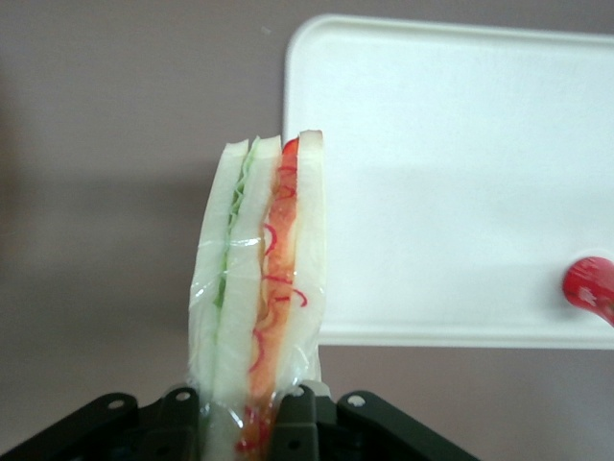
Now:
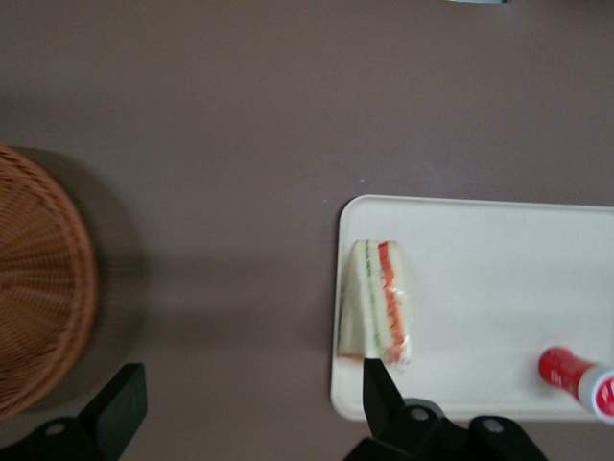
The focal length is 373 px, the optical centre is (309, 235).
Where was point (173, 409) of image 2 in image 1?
[72, 325]
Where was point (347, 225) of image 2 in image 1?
[302, 69]
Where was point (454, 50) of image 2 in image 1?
out of view
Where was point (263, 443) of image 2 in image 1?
hidden
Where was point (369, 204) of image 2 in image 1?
[335, 34]
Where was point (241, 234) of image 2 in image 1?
[141, 83]
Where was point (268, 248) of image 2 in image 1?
[183, 105]
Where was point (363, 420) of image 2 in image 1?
[321, 343]
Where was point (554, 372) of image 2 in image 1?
[585, 289]
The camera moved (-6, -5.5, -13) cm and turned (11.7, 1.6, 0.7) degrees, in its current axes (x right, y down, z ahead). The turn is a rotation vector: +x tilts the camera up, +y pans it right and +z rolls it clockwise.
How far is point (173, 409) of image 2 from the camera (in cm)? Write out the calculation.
Match in image 1: (72, 325)
Lens distortion: small
With the camera's turn undone = (72, 325) rotated by (-11.7, -1.6, -0.7) degrees = (40, 417)
Parallax in x = 40 − 173 = -133 px
Pixels from centre = 40 − 309 = -269 px
Depth = (focal length × move right − pixels from centre × move ahead) / parallax = (373 × (-6) − (-269) × (-13)) / (-133) = (-2238 − 3497) / (-133) = -5735 / (-133) = 43.1 cm
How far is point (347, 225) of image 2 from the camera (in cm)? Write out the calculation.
Match in image 1: (302, 69)
Lens distortion: small
With the camera's turn undone = (302, 69) rotated by (-11.7, -1.6, -0.7) degrees = (291, 154)
Parallax in y = 154 − 225 = -71 px
Pixels from centre = 154 − 235 = -81 px
Depth = (focal length × move down − pixels from centre × move ahead) / parallax = (373 × (-5.5) − (-81) × (-13)) / (-71) = (-2051.5 − 1053) / (-71) = -3104.5 / (-71) = 43.7 cm
